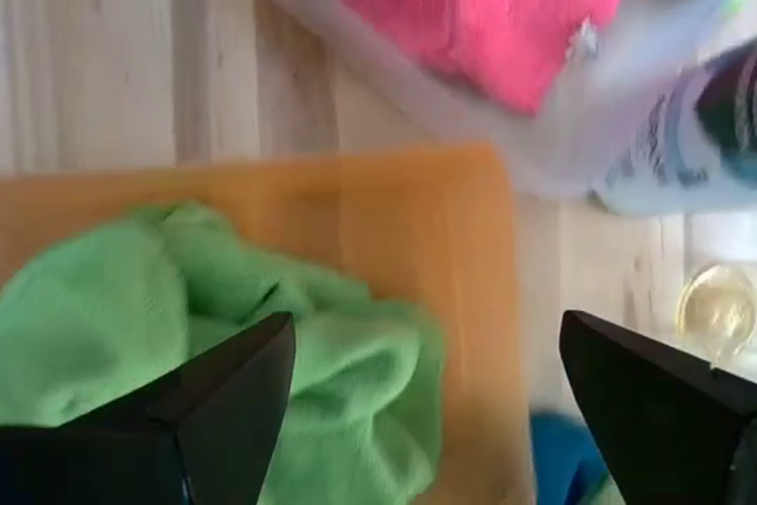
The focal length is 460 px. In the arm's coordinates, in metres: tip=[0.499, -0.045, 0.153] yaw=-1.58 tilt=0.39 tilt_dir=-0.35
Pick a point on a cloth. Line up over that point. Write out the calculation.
Cloth: at (493, 41)
Spot straight below the gripper: (373, 289)
Offset right in the picture ≈ 0.060 m
Offset up in the picture ≈ 0.133 m
Picture right, in the arm's axes = (cos(yaw), sin(yaw)) = (cos(-1.58), sin(-1.58)) = (-0.009, -1.000)
Picture up, in the arm's axes = (-sin(yaw), cos(yaw)) = (1.000, -0.009)
Move = offset right × picture right + offset up × picture up = 0.060 × (-0.009, -1.000) + 0.133 × (1.000, -0.009) = (0.132, -0.061) m
New position = tip + move = (0.499, -0.045) + (0.132, -0.061) = (0.631, -0.106) m
Length of the move = √(0.132² + (-0.061)²) = 0.145 m
Lined up to begin with (within 0.02 m)? 0.145 ≥ 0.02, so no
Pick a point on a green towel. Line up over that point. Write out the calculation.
Green towel: at (137, 294)
Spot straight below the gripper: (373, 289)
Offset right in the picture ≈ -0.093 m
Offset up in the picture ≈ 0.004 m
Picture right, in the arm's axes = (cos(yaw), sin(yaw)) = (cos(-1.58), sin(-1.58)) = (-0.009, -1.000)
Picture up, in the arm's axes = (-sin(yaw), cos(yaw)) = (1.000, -0.009)
Move = offset right × picture right + offset up × picture up = -0.093 × (-0.009, -1.000) + 0.004 × (1.000, -0.009) = (0.005, 0.093) m
New position = tip + move = (0.499, -0.045) + (0.005, 0.093) = (0.504, 0.048) m
Length of the move = √(0.005² + 0.093²) = 0.093 m
Lined up to begin with (within 0.02 m)? 0.093 ≥ 0.02, so no
